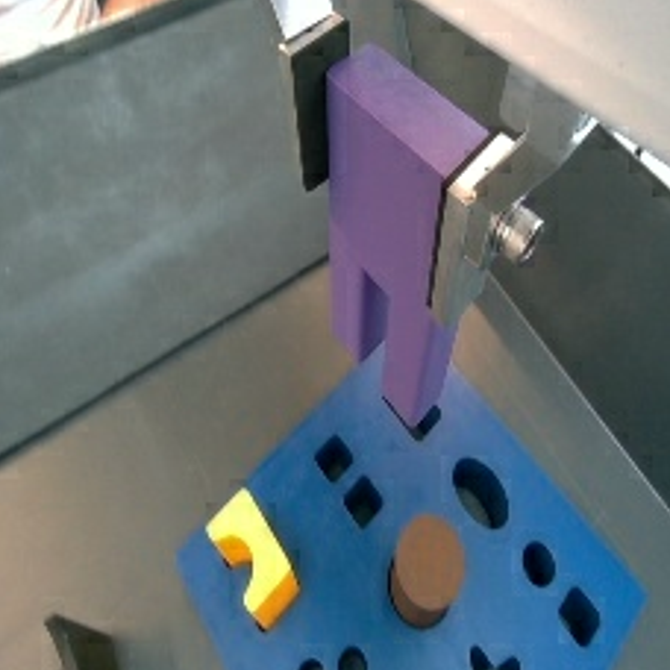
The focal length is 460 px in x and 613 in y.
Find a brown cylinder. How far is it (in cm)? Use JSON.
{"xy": [427, 577], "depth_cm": 26.2}
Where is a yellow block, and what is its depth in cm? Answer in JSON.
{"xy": [242, 533], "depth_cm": 27.1}
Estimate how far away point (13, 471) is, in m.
0.388
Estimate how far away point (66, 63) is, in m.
0.393
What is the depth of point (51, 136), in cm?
38.7
